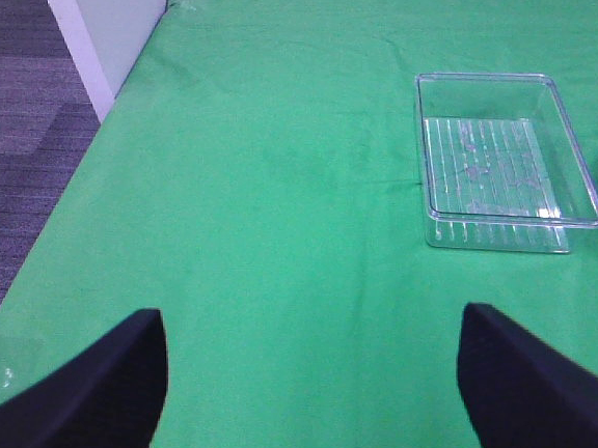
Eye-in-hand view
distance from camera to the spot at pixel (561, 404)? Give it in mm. The depth is 78 millimeters.
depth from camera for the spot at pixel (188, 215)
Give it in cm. Roughly 46.8 centimeters.
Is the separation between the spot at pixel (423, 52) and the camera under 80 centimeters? Yes.
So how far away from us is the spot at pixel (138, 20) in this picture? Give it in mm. That's 625 millimeters.
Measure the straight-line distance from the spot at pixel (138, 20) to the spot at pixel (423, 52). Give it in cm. Close to 34.9 centimeters.
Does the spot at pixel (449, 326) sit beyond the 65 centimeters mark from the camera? No.
